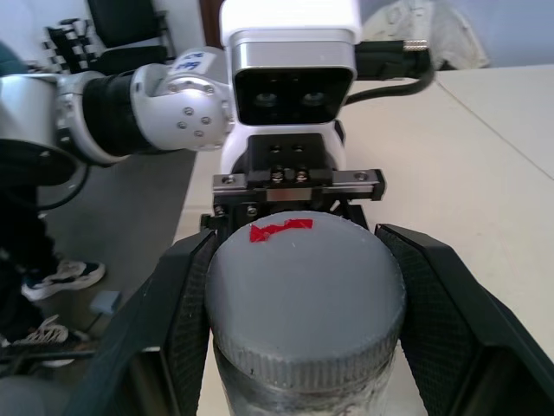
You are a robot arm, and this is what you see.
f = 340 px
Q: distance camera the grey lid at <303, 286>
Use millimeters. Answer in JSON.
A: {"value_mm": 76}
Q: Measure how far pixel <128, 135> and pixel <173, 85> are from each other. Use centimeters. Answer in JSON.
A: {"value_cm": 5.2}
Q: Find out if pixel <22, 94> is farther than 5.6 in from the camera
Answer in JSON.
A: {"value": true}
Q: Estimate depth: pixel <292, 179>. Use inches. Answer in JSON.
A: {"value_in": 5.4}
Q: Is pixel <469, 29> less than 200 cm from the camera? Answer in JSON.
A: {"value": true}
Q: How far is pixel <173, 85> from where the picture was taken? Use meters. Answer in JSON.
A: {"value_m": 0.205}
